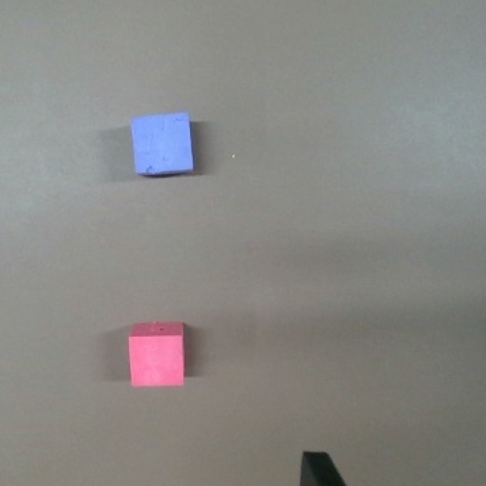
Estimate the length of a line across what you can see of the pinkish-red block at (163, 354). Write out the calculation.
Physical span ≈ 6.1 cm
Edges: (129, 354), (183, 354)
Apparent span = 183 − 129 = 54 px
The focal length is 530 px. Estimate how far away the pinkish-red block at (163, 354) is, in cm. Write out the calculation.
Distance = focal length × physical span ÷ apparent span = 530 × 6.1 ÷ 54 = 59.9 cm
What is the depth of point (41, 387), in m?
0.663
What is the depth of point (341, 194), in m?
0.618
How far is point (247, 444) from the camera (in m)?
0.670
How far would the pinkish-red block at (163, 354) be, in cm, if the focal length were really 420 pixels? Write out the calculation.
Distance = focal length × physical span ÷ apparent span = 420 × 6.1 ÷ 54 = 47.4 cm
